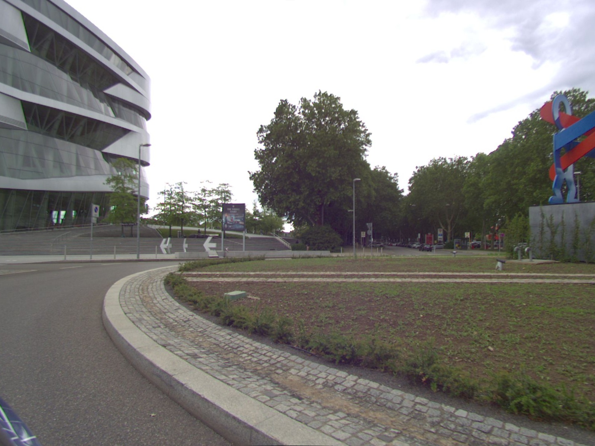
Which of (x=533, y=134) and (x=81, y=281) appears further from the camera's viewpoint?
(x=533, y=134)

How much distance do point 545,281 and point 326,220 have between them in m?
53.4

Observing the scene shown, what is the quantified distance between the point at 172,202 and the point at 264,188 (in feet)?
58.6

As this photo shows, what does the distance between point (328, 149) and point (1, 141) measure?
5555 cm

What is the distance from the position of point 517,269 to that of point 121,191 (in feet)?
204

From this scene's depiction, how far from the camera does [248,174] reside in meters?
56.0

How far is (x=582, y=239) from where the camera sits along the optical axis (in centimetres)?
1482

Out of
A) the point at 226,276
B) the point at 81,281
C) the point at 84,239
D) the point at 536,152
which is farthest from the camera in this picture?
the point at 84,239

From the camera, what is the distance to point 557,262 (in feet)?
45.3

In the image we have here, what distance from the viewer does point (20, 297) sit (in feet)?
27.4

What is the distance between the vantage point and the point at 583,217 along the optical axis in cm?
1497

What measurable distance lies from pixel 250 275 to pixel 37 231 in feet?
234

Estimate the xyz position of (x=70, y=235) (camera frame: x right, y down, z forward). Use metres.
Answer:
(-35.46, 1.95, 57.39)

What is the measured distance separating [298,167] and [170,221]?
24.1 metres

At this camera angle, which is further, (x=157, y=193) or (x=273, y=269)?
(x=157, y=193)

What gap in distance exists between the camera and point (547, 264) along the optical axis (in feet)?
43.0

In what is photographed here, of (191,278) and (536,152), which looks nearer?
(191,278)

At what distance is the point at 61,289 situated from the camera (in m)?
9.75

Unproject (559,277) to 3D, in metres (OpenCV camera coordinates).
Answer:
(6.74, 1.35, 9.64)

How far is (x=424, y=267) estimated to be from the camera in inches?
500

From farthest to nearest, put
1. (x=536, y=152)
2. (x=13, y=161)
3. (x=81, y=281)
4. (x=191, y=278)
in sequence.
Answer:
(x=13, y=161), (x=536, y=152), (x=81, y=281), (x=191, y=278)

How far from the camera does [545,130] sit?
49.8 m

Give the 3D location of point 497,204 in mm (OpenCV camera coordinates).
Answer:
(30260, -2664, 56742)
